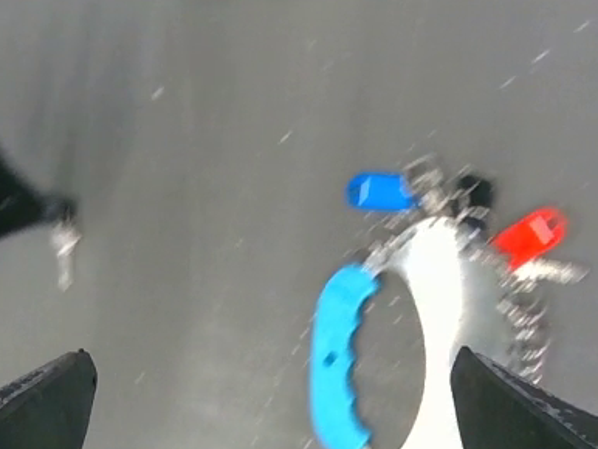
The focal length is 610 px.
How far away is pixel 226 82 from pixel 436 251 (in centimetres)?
19.5

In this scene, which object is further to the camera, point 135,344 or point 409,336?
point 135,344

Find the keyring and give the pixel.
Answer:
(436, 375)

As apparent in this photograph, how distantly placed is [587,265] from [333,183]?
160mm

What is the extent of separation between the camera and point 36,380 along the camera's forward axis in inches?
4.51

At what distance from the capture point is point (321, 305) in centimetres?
38.6

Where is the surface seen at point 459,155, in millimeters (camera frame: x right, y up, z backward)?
(98, 41, -377)

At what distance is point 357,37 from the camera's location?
0.416 metres

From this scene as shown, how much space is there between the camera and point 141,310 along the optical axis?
43.7cm

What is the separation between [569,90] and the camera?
1.187ft

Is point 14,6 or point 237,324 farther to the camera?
point 14,6

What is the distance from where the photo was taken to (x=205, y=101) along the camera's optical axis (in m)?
0.450

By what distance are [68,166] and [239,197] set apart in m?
0.156

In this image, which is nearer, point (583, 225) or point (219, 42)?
point (583, 225)

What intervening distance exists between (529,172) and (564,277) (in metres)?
0.065

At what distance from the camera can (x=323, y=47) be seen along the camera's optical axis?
1.389 feet

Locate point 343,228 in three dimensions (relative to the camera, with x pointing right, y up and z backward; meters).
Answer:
(0.028, -0.003, -0.395)

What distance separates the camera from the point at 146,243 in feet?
1.464
